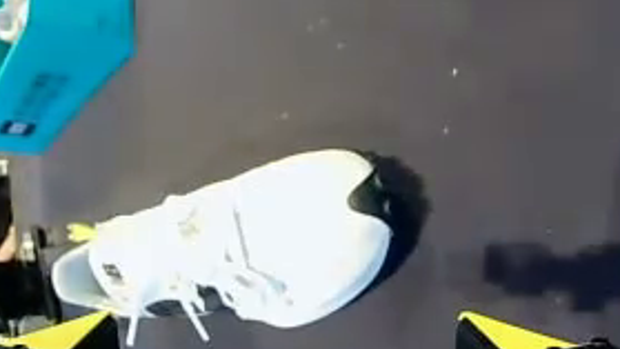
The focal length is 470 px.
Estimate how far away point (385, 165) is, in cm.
28.9
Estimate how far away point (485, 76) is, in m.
0.248
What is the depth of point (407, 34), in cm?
28.4
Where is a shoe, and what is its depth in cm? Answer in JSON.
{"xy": [281, 243], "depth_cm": 25.5}
